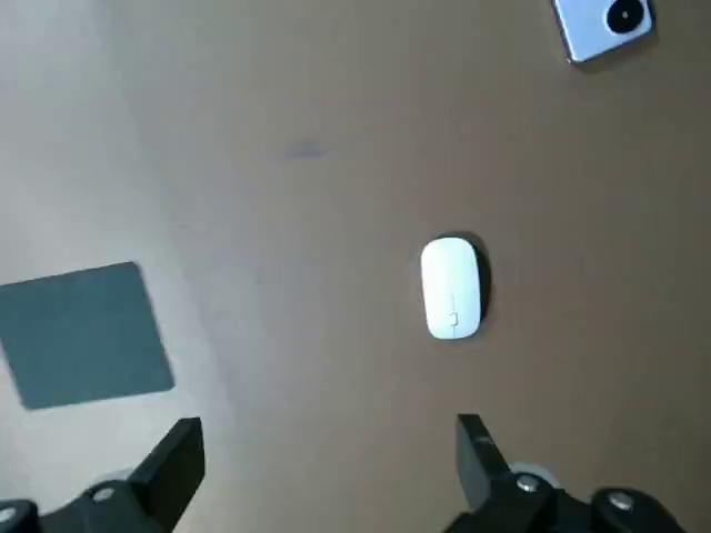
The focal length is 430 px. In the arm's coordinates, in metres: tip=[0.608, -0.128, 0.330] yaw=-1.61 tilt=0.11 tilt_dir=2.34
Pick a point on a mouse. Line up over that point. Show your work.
Mouse: at (451, 285)
Spot straight below the gripper: (372, 260)
Gap right in the picture ≈ 0.084 m
Gap up in the picture ≈ -0.023 m
Picture right, in the arm's axes = (cos(yaw), sin(yaw)) = (cos(-1.61), sin(-1.61)) = (-0.039, -0.999)
Picture up, in the arm's axes = (-sin(yaw), cos(yaw)) = (0.999, -0.039)
Move = gap right × picture right + gap up × picture up = 0.084 × (-0.039, -0.999) + (-0.023) × (0.999, -0.039) = (-0.026, -0.083) m
Target = tip + move = (0.608, -0.128) + (-0.026, -0.083) = (0.582, -0.211) m
Distance to move = √((-0.026)² + (-0.083)²) = 0.087 m
Lined up already (within 0.02 m)? 0.087 ≥ 0.02, so no
